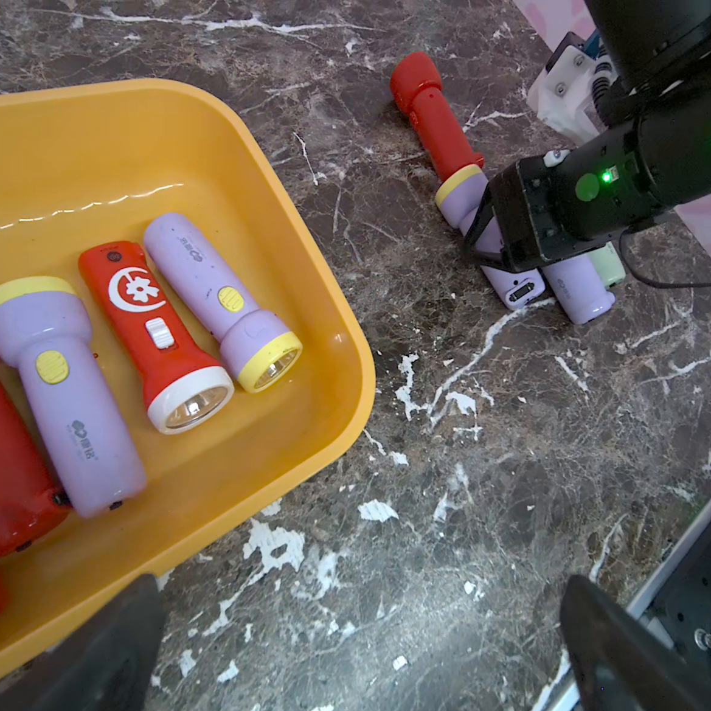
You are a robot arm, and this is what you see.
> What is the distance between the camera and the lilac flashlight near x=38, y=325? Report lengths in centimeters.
21.2 cm
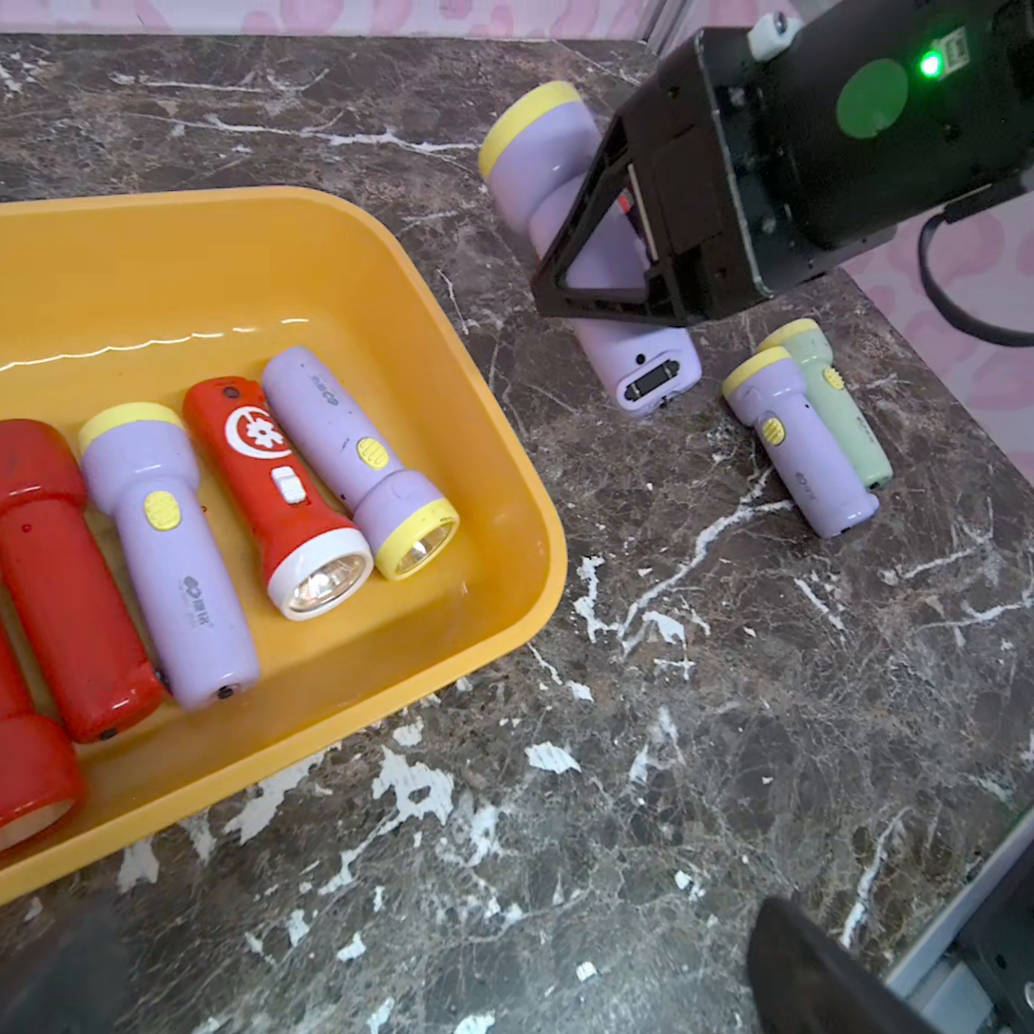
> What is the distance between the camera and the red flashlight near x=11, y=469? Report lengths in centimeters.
24.5 cm
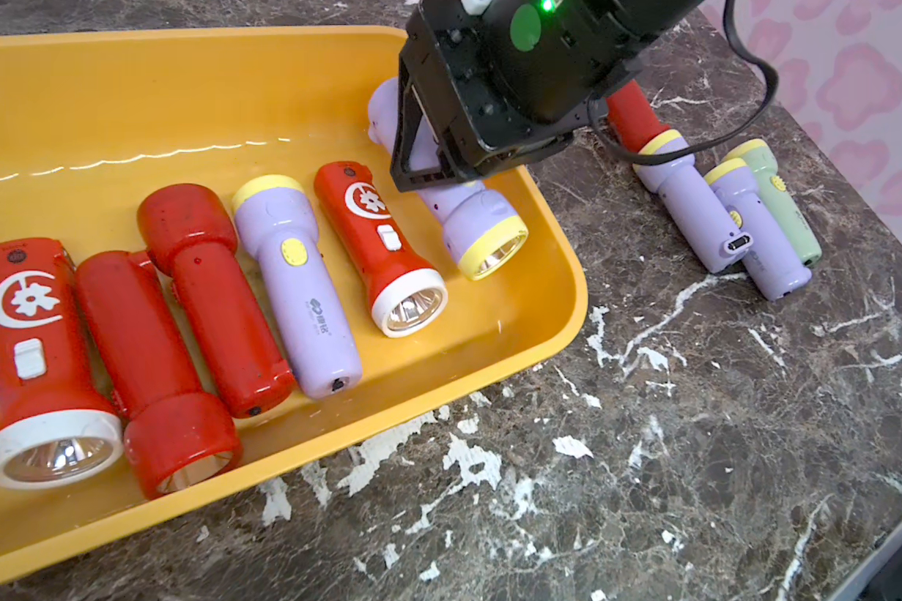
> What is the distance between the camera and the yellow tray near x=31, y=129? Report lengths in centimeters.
27.6 cm
